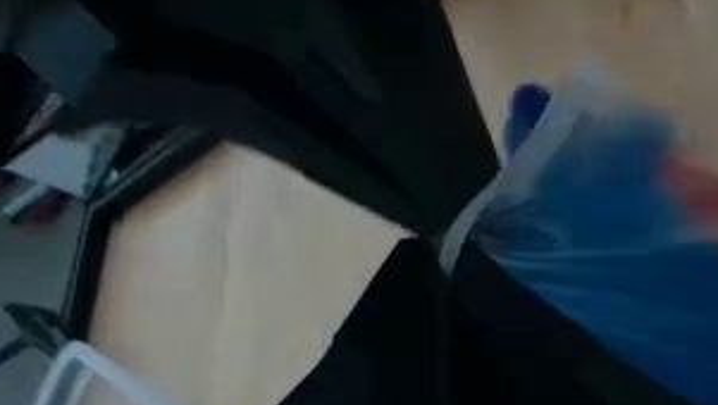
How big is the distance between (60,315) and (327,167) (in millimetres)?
498

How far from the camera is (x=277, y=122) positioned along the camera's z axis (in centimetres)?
13.8

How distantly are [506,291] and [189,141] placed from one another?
0.493m

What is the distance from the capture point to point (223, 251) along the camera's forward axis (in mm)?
491

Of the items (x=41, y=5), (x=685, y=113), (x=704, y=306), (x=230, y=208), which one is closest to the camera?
(x=41, y=5)

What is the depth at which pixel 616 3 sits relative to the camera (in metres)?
0.326

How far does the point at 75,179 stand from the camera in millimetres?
2361

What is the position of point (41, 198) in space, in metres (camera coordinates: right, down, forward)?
(-1.160, -0.016, 2.869)

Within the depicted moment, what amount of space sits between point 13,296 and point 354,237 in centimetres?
275.1

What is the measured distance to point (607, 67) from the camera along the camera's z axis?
1.045 feet

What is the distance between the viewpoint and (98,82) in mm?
133

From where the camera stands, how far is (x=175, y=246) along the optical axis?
0.544 meters

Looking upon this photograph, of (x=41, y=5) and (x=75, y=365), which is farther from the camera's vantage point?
(x=75, y=365)

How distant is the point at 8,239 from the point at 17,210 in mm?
255

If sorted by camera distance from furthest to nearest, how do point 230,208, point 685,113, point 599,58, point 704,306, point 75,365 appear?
point 230,208, point 75,365, point 599,58, point 685,113, point 704,306

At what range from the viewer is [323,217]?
0.426 m

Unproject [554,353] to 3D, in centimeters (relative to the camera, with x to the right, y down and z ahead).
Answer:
(1.8, 1.4, 7.3)

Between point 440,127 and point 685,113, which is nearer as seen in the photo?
point 440,127

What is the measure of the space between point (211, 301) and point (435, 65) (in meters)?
0.374

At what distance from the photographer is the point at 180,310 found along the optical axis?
50.3cm

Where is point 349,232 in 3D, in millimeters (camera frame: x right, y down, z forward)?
(-5, 15, 405)

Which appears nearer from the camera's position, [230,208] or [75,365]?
[75,365]

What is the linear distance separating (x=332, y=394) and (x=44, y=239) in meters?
2.988
